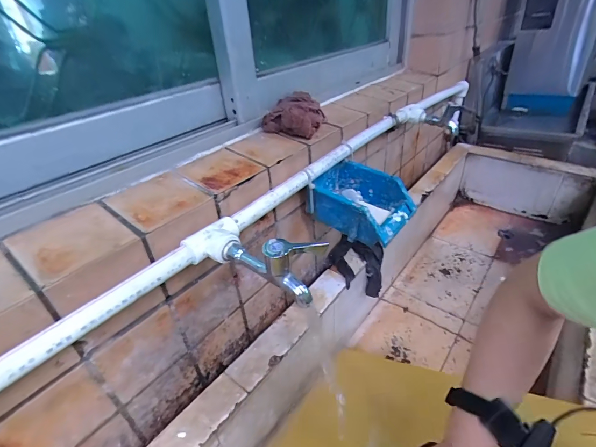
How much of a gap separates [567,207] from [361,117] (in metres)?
0.839

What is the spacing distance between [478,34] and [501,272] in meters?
0.765

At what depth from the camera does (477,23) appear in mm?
1032

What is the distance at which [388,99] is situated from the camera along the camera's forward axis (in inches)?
31.24

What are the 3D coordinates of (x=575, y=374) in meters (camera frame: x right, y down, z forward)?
(0.436, 0.238, 0.514)

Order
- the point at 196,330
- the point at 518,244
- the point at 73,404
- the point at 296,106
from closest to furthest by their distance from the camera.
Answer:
the point at 73,404, the point at 196,330, the point at 296,106, the point at 518,244

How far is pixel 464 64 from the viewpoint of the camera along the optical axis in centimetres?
111.0

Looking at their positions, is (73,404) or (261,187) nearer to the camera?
(73,404)

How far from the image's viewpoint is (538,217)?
1104 mm

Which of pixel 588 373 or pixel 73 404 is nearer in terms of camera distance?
pixel 73 404

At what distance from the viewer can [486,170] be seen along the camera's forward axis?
115.1 cm

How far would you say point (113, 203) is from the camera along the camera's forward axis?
0.412 metres

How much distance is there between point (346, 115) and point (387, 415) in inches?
22.46

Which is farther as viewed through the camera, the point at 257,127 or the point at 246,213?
the point at 257,127

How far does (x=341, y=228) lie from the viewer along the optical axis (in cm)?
57.3

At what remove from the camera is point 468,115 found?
3.925 feet

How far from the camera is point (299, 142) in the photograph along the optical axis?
0.580 m

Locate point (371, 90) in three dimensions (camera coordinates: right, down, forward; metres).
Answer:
(0.188, -0.338, 0.831)

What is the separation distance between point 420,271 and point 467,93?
638mm

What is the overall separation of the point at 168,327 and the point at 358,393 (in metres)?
0.353

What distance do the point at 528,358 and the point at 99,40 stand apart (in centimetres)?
73.3

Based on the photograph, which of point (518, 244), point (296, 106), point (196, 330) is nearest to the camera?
point (196, 330)

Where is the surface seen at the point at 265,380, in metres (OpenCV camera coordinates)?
(-0.051, 0.246, 0.513)
